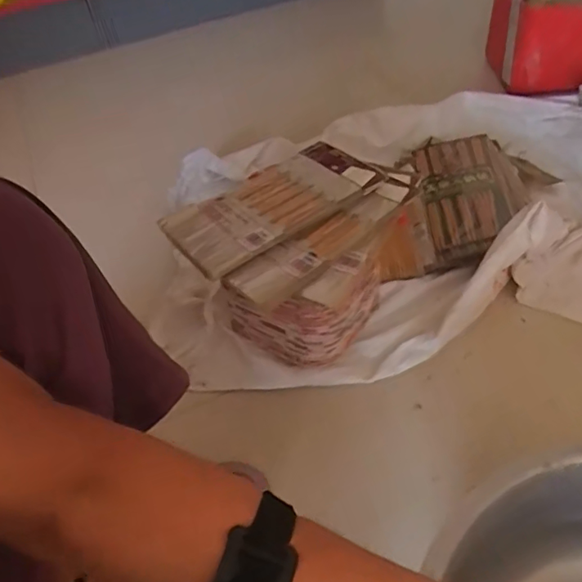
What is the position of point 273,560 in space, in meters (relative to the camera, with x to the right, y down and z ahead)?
(-0.008, 0.128, 0.252)

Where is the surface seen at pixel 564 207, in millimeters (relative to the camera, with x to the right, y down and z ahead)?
(451, -139, 861)

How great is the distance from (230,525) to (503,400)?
48.9 cm

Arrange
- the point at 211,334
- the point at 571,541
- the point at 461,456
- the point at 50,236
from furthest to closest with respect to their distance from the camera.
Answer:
the point at 211,334, the point at 461,456, the point at 571,541, the point at 50,236

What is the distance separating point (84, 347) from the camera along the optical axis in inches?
14.20

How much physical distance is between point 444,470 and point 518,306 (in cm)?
27.4

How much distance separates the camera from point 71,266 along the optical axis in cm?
32.4

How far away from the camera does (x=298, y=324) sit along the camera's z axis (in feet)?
1.978

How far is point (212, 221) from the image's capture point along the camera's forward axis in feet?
1.946

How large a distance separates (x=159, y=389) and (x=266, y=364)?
313 millimetres

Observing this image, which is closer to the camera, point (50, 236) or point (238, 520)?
point (238, 520)

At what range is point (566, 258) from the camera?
2.534 feet

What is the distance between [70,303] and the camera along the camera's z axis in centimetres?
34.1

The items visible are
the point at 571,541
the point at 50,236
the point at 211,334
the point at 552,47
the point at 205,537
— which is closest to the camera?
the point at 205,537

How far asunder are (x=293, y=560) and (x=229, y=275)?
1.006 feet

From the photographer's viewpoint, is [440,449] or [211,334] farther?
[211,334]

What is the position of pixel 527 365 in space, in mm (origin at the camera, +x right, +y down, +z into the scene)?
(305, 96, 678)

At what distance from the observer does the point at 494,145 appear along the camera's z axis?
918mm

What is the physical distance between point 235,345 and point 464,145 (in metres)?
0.545

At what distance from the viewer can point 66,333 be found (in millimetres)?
352

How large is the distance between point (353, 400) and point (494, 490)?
226 millimetres

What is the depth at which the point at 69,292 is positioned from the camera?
33.6 centimetres

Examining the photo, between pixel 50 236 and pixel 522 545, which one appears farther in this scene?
pixel 522 545
